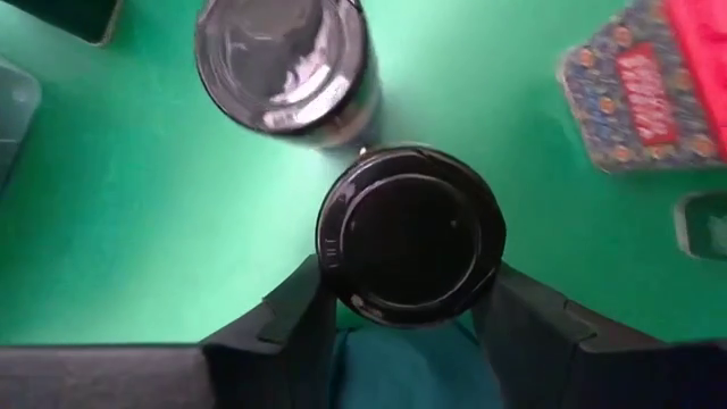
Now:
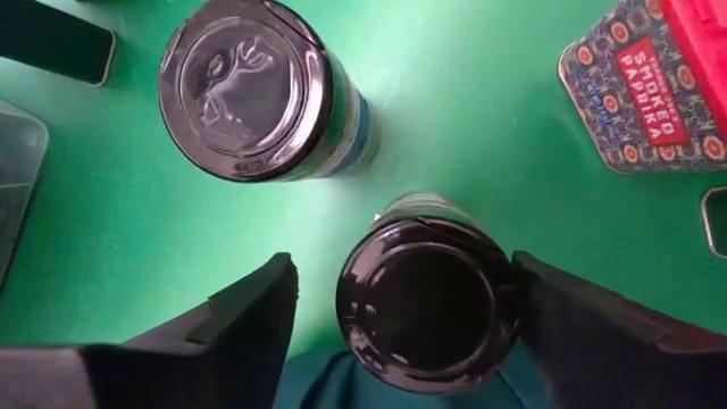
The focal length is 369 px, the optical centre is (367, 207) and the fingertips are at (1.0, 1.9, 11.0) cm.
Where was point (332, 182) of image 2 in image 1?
[331, 159]
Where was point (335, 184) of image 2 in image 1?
[333, 162]
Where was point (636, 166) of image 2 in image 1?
[625, 165]
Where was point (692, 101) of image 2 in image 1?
[687, 102]
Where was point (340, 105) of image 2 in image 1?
[370, 72]
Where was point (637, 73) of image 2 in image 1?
[636, 76]
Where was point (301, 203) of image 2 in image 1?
[297, 177]
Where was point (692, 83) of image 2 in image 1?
[689, 85]
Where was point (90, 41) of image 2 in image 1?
out of view
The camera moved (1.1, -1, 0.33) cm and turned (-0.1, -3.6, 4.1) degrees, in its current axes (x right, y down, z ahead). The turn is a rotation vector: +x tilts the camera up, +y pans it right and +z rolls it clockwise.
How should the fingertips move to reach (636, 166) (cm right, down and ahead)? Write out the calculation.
Match in image 1: (625, 165)
Lens distortion: small
Without the rotation = (625, 165) rotated by (0.1, 3.6, -4.1) degrees = (657, 142)
Disparity in y = 142 - 166 = -24 px
Pixels from centre = 142 - 207 = -65 px
Depth = (focal length · move down - pixels from centre · move ahead) / disparity = (369 · (-1) - (-65) · 0.33) / (-24) = (-369 - (-21.45)) / (-24) = -347.55 / (-24) = 14.5 cm
Right of the camera = (x - centre x) · depth / focal length = (636 - 367) · 14.5 / 369 = 10.6 cm
Down from the camera = (y - centre y) · depth / focal length = (166 - 207) · 14.5 / 369 = -1.6 cm
Offset = (right, down, depth) - fingertips = (10.6, -1.6, 14.5) - (1.0, 1.9, 11.0) = (9.6, -3.5, 3.5) cm
Between the fingers? no
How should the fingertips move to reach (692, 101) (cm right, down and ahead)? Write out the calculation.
Match in image 1: (687, 102)
Lens distortion: small
Without the rotation = (687, 102) rotated by (0.1, 3.6, -4.1) degrees = (721, 70)
Disparity in y = 70 - 101 = -31 px
Pixels from centre = 70 - 207 = -137 px
Depth = (focal length · move down - pixels from centre · move ahead) / disparity = (369 · (-1) - (-137) · 0.33) / (-31) = (-369 - (-45.21)) / (-31) = -323.79 / (-31) = 10.4 cm
Right of the camera ≈ 9.3 cm
Down from the camera ≈ -3.1 cm
Offset = (right, down, depth) - fingertips = (9.3, -3.1, 10.4) - (1.0, 1.9, 11.0) = (8.3, -5.0, -0.6) cm
Between the fingers? no
